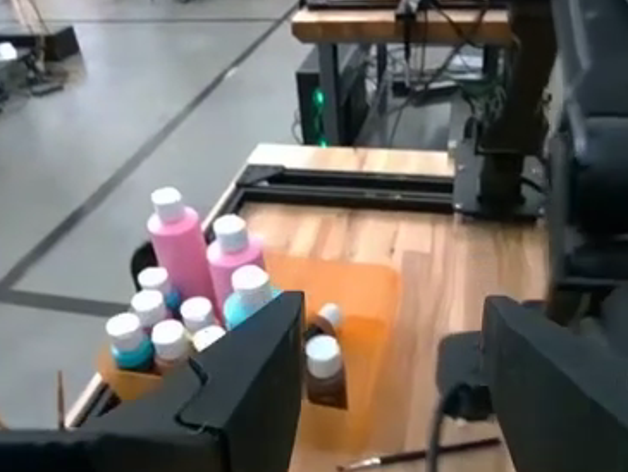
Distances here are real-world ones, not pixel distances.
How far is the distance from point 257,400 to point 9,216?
108.95 inches

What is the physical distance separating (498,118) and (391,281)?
0.775ft

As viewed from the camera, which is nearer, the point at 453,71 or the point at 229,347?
the point at 229,347

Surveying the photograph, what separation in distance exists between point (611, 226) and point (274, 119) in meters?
2.952

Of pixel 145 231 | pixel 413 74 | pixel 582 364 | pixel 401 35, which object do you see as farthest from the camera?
pixel 413 74

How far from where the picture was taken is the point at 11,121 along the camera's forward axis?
131.78 inches

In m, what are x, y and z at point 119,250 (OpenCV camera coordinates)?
(-0.754, 0.057, 2.217)

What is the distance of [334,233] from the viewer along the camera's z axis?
745 mm

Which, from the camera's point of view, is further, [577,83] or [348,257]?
[348,257]

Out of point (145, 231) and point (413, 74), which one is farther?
point (413, 74)

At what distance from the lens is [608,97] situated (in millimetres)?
251

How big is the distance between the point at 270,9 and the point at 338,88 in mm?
3581

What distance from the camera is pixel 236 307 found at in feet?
1.413

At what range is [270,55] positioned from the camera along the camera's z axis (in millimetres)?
3988

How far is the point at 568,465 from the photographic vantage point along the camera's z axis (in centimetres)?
7.2

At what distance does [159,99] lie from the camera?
3471mm

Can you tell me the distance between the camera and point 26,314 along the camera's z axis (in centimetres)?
195.5

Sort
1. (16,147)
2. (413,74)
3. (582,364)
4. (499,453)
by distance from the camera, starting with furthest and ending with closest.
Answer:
(16,147)
(413,74)
(499,453)
(582,364)

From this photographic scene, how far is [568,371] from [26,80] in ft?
14.171

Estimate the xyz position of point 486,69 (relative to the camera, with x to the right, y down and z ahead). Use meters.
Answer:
(0.851, -0.819, 2.695)

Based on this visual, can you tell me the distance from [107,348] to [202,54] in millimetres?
3903

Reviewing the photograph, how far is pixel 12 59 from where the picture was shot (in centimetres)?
366.3

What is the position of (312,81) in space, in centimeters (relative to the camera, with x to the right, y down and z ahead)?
(-0.4, -60.9, 220.7)
